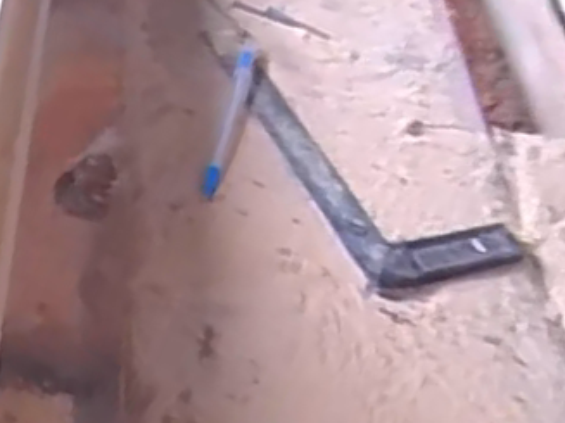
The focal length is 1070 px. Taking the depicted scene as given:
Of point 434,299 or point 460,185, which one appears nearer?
point 434,299

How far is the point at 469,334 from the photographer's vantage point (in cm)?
61.0

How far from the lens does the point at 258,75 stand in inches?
28.96

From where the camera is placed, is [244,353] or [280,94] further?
[280,94]

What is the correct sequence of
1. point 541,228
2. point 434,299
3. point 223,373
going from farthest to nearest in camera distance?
point 541,228, point 434,299, point 223,373

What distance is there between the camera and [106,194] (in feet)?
1.92

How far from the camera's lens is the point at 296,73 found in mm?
751

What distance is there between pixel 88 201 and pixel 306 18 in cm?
28.3

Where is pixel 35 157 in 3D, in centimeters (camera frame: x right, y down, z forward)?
(-13.8, -3.0, 58.7)

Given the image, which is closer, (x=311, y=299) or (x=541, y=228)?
(x=311, y=299)

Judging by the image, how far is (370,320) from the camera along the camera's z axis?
601 mm

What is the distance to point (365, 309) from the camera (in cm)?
60.5

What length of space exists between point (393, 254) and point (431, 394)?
92 millimetres

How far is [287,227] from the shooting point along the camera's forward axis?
0.64m

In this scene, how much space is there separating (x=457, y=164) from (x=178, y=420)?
0.929 ft

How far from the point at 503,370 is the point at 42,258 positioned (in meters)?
0.26

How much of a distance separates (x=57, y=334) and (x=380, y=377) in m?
0.18

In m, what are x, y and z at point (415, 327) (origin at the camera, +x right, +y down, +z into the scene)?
(0.073, 0.064, 0.603)

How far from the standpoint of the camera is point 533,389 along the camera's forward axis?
0.60 metres

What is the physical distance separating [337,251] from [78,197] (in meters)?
0.15

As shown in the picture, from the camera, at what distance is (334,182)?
2.214 ft

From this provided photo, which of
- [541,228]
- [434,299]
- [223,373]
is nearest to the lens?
[223,373]

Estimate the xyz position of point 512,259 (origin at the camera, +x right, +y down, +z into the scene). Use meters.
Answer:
(0.135, 0.029, 0.657)
